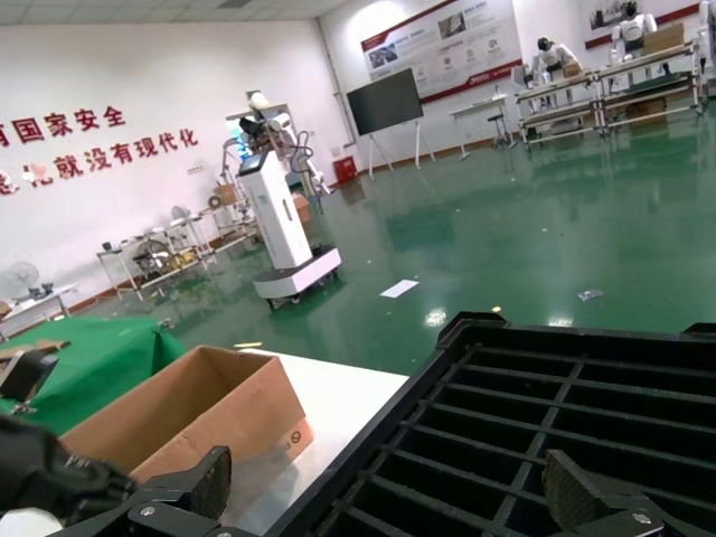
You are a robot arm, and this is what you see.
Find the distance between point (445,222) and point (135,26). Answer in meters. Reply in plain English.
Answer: The estimated distance from point (135,26) to point (445,222) is 5.15m.
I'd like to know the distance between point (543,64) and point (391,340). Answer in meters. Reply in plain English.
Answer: The distance separating point (543,64) and point (391,340) is roughly 5.17m.
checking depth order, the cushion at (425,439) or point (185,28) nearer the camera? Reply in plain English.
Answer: The camera can't see the cushion from here.
